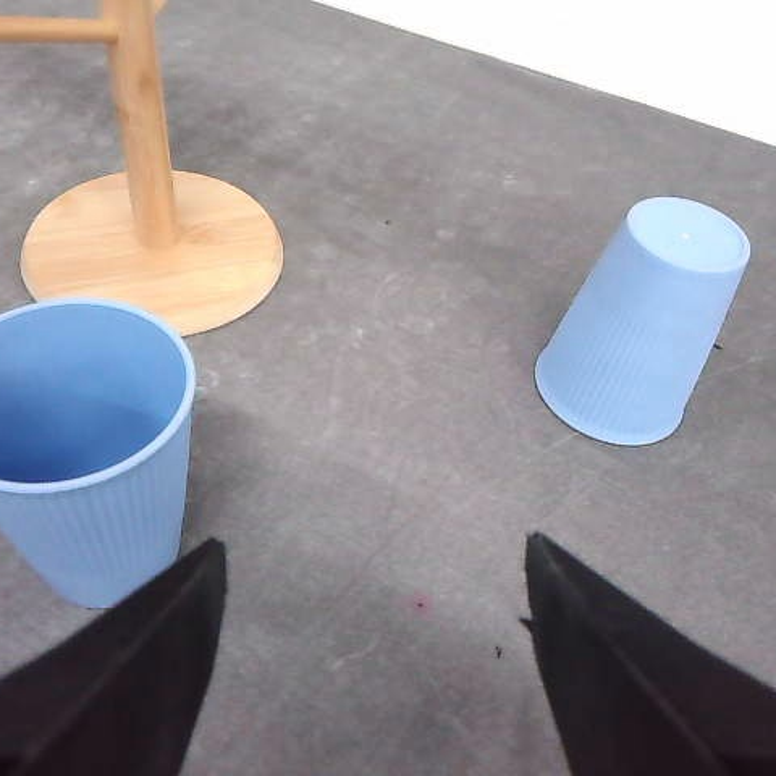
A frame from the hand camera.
(1) From this vantage point, how far off is the inverted cup at (647, 320)?
Options: 21.7 cm | 33.7 cm
Solution: 33.7 cm
(2) From this vantage point, how far off is the upright cup at (63, 445)?
Options: 9.3 cm | 16.7 cm | 5.1 cm | 30.2 cm
Solution: 30.2 cm
(3) What does the inverted cup at (647, 320) measure across?
Options: 9.9 cm | 14.4 cm | 6.8 cm
Solution: 6.8 cm
(4) Next: overall length of the inverted cup at (647, 320).
Options: 12.7 cm | 6.0 cm
Solution: 12.7 cm
